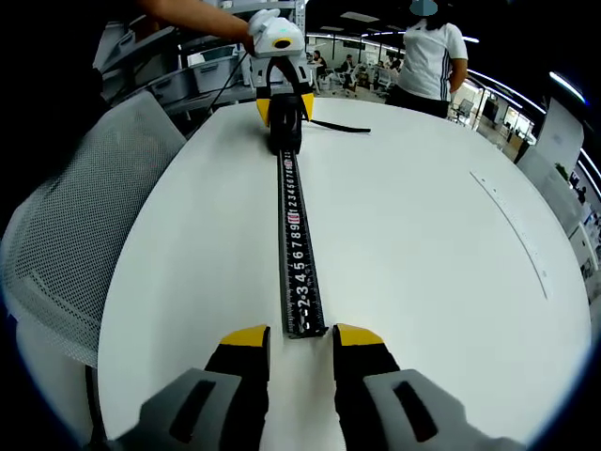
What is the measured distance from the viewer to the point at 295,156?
255 millimetres

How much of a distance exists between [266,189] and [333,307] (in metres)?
0.15

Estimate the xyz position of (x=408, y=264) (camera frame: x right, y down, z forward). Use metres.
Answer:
(0.095, 0.029, 0.160)

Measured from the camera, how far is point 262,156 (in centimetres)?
27.3

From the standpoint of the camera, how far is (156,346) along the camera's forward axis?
0.346 feet

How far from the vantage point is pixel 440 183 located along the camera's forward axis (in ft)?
0.81

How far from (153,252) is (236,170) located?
151 millimetres

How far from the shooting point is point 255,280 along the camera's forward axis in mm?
150

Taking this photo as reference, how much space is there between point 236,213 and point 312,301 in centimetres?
12.1

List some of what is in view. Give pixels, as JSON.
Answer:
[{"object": "grey mesh chair", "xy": [65, 244]}]

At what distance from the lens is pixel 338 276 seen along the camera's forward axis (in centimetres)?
15.4

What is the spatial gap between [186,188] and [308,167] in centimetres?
16.6

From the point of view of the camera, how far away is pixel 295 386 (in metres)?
0.10

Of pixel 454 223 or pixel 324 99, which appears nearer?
pixel 454 223

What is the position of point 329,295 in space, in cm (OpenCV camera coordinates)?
(1.9, 4.7, 14.3)

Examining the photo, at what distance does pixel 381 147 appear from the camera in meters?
0.30

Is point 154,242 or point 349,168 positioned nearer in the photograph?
point 154,242

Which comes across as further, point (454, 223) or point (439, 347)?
point (454, 223)
